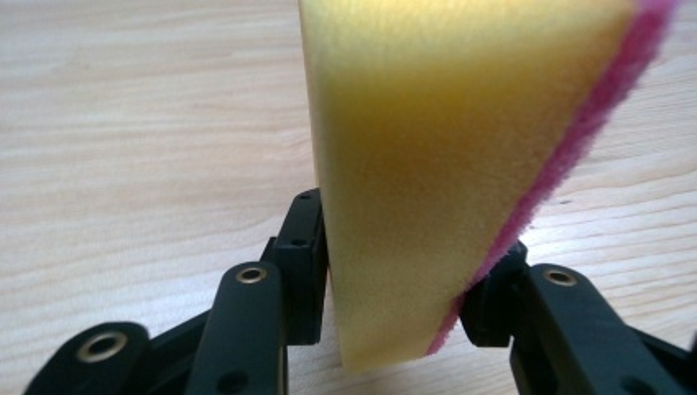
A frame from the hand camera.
camera depth of the spot at column 60, row 50 ... 24.6 centimeters.
camera depth of the spot at column 222, row 175 ... 18.5 centimeters.
camera depth of the spot at column 278, row 209 ... 17.3 centimeters.
camera depth of the spot at column 641, row 264 ... 16.6 centimeters.
camera depth of the spot at column 605, row 290 ... 15.6 centimeters.
camera depth of the spot at column 678, row 237 ... 17.7 centimeters.
the spot at column 275, row 74 distance from lens ... 24.4 centimeters.
dist the spot at column 222, row 175 to the spot at column 605, row 290 ... 18.9 centimeters.
